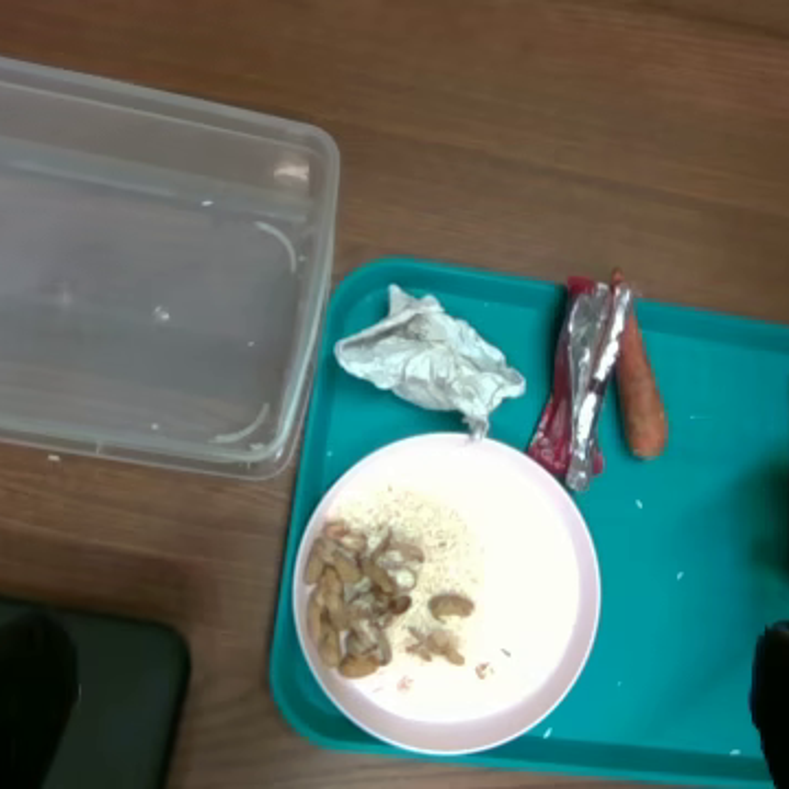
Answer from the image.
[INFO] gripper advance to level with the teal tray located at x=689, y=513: 32.4 centimetres
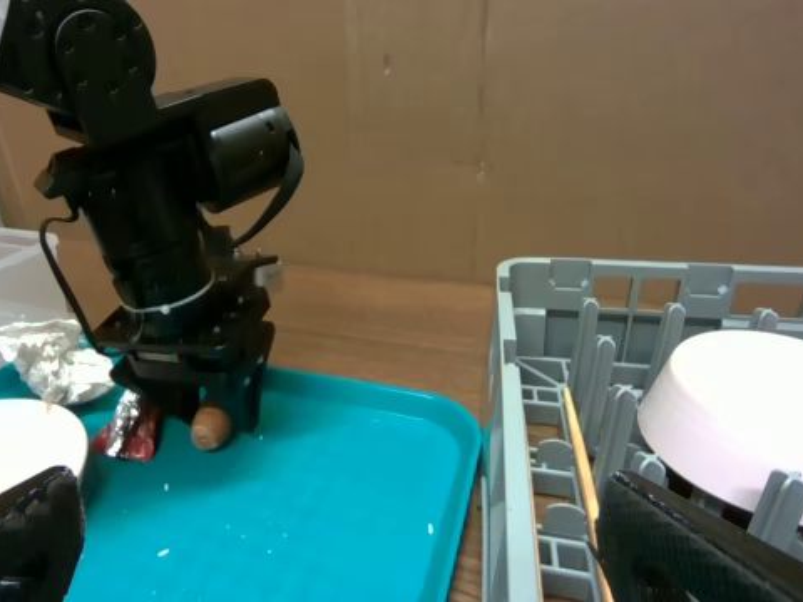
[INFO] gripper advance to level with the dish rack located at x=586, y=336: 27.5 centimetres
